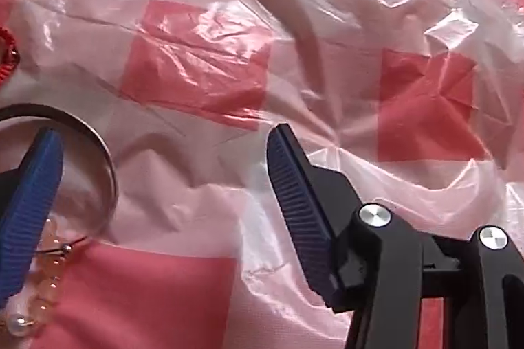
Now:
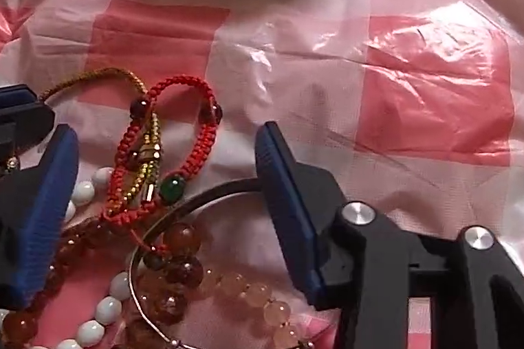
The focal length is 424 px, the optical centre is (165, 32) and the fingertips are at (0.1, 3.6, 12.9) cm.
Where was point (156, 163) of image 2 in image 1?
out of view
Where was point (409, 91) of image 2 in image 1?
[170, 58]
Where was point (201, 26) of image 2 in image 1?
out of view
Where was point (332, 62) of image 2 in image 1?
[109, 28]
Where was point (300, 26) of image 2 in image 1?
out of view
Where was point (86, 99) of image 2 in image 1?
out of view
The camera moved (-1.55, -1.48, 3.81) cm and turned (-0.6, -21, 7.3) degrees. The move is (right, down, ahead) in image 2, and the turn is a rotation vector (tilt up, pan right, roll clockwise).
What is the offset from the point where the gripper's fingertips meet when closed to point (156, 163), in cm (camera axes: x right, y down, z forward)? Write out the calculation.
Match in image 1: out of view, so can't triangulate
Depth ~ 13.6 cm
Right of the camera ~ -0.3 cm
Down from the camera ~ 4.4 cm
Offset = (right, down, depth) - fingertips = (-0.3, 4.4, 13.6) - (0.1, 3.6, 12.9) = (-0.4, 0.8, 0.7) cm
Is that point where the fingertips would close? yes
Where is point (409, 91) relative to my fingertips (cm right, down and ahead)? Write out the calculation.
Match in image 1: (170, 58)
Lens distortion: too large to triangulate
Depth ~ 12.1 cm
Right of the camera ~ 7.9 cm
Down from the camera ~ 1.9 cm
Offset = (right, down, depth) - fingertips = (7.9, 1.9, 12.1) - (0.1, 3.6, 12.9) = (7.8, -1.7, -0.8) cm
Is that point where the fingertips would close? no
